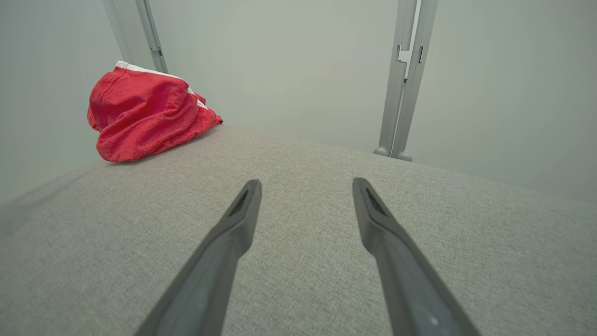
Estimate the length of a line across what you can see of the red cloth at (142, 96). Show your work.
Actual span ≈ 16.2 cm
Edge pixels: (129, 64), (166, 150)
Apparent span = √((166 - 129)² + (150 - 64)²) = 94 px
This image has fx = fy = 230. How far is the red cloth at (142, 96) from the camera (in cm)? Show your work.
Depth = focal length × actual span / apparent span = 230 × 16.2 / 94 = 39.6 cm
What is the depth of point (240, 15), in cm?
71.0
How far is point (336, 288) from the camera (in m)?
0.17
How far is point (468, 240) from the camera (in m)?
0.20
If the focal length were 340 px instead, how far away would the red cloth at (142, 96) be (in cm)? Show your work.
Depth = focal length × actual span / apparent span = 340 × 16.2 / 94 = 58.6 cm
